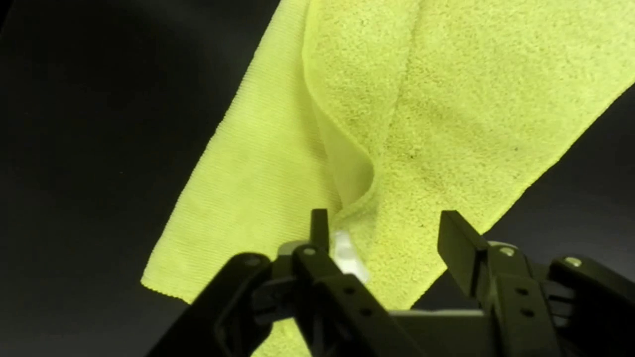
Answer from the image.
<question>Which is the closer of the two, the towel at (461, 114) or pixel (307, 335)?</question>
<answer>Pixel (307, 335).</answer>
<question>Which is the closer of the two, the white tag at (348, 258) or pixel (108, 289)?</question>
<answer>The white tag at (348, 258).</answer>
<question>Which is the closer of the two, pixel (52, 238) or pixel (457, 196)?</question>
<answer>Pixel (457, 196).</answer>
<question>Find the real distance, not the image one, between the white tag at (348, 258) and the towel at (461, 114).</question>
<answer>10.0 centimetres.</answer>
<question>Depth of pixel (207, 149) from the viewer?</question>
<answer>21.7 centimetres.</answer>
